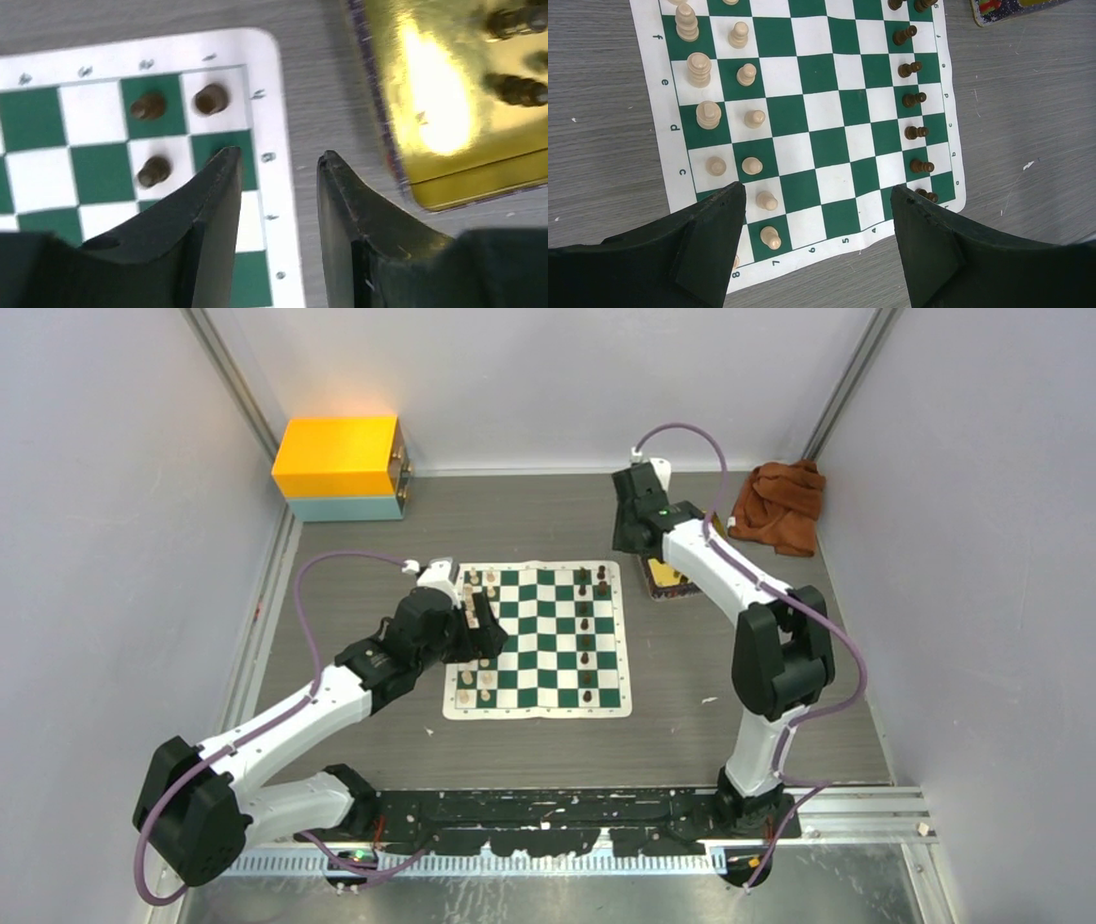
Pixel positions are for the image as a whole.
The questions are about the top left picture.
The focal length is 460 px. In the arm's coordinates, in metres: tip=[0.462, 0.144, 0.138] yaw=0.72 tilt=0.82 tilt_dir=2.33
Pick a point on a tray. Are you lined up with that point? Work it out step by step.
Tray: at (420, 2)
Spot straight below the gripper: (289, 124)
Gap right in the image ≈ 0.074 m
Gap up in the image ≈ 0.069 m
Image right, in the arm's axes = (cos(yaw), sin(yaw)) = (cos(0.72), sin(0.72)) = (0.752, 0.659)
Image up, in the arm's axes = (-sin(yaw), cos(yaw)) = (-0.659, 0.752)
Move = gap right × image right + gap up × image up = 0.074 × (0.752, 0.659) + 0.069 × (-0.659, 0.752) = (0.010, 0.101) m
New position = tip + move = (0.462, 0.144) + (0.010, 0.101) = (0.472, 0.245) m
Length of the move = √(0.010² + 0.101²) = 0.101 m
Lined up (within 0.02 m)? 0.101 ≥ 0.02, so no
